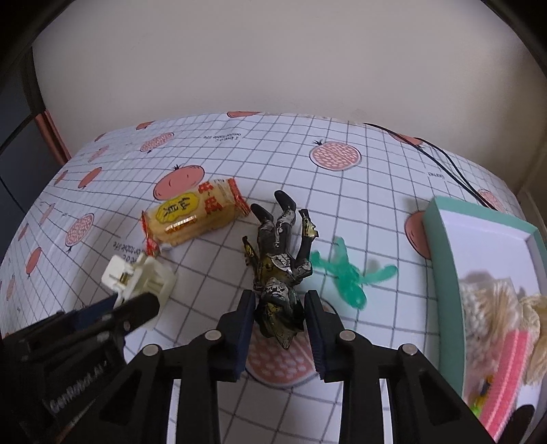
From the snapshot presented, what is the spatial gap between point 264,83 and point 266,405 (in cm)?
44.3

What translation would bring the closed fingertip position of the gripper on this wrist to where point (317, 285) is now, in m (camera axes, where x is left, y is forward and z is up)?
(-0.027, 0.013, 0.006)

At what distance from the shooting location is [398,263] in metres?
0.146

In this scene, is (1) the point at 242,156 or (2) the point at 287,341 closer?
(2) the point at 287,341

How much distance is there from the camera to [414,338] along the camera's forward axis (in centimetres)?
11.2

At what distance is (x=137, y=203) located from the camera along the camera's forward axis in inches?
8.29

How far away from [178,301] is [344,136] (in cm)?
28.3

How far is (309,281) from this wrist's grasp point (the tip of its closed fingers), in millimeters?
28

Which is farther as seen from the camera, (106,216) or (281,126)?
(281,126)

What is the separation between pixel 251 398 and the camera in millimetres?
101

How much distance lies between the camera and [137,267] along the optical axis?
11.6 centimetres

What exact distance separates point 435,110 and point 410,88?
0.194 ft

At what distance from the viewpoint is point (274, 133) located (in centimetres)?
27.2

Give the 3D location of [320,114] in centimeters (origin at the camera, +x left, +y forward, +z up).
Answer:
(-7.8, 32.9, 23.3)

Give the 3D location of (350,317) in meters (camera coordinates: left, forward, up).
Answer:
(-0.048, 0.127, -0.051)

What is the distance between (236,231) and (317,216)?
0.070m

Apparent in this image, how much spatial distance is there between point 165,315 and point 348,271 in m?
0.135

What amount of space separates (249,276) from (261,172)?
0.398ft

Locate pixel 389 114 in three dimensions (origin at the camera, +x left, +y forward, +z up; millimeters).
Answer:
(-195, 280, 222)

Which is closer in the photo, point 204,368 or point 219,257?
point 204,368

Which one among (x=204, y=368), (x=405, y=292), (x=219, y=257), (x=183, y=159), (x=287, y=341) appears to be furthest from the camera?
(x=183, y=159)

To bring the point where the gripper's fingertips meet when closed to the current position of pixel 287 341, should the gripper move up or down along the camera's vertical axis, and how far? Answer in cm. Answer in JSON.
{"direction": "down", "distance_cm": 2.0}

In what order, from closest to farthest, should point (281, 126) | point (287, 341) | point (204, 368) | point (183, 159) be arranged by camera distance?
point (204, 368) < point (287, 341) < point (183, 159) < point (281, 126)

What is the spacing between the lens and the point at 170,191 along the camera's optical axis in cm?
21.5

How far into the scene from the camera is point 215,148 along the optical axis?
0.261 meters

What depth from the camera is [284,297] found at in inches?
4.26

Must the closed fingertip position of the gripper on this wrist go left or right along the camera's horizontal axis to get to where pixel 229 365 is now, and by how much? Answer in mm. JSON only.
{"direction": "left", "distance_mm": 19}
